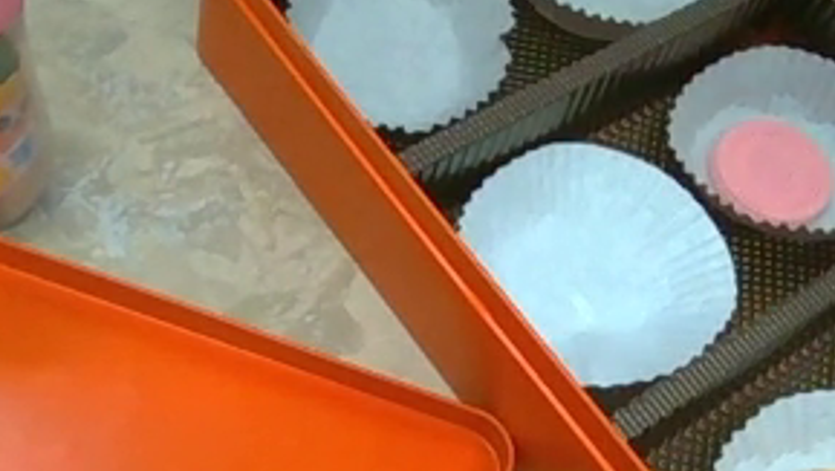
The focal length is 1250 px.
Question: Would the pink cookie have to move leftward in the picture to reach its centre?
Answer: yes

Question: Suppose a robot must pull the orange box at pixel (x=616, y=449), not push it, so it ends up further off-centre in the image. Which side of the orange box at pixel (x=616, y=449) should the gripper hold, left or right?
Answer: right

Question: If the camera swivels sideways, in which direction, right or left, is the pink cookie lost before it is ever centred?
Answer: left

